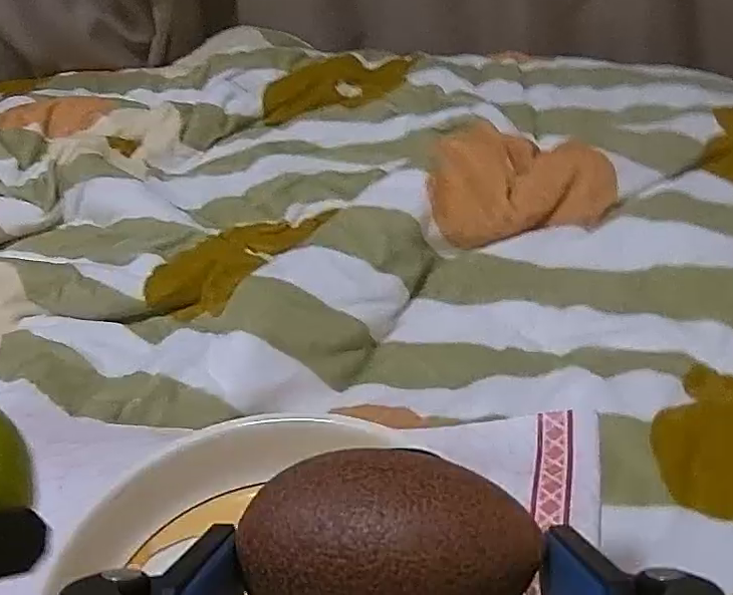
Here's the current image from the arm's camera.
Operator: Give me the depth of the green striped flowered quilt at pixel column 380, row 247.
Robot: 75.4 cm
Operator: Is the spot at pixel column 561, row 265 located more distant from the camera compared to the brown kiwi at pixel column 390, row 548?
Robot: yep
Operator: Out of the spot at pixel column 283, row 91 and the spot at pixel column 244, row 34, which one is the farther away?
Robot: the spot at pixel column 244, row 34
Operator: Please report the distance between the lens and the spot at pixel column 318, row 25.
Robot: 136.8 cm
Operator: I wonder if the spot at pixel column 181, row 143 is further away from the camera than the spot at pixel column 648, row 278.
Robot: yep
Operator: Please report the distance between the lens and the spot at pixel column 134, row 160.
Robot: 104.8 cm
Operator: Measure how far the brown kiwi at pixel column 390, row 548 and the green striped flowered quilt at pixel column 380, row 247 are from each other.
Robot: 63.9 cm
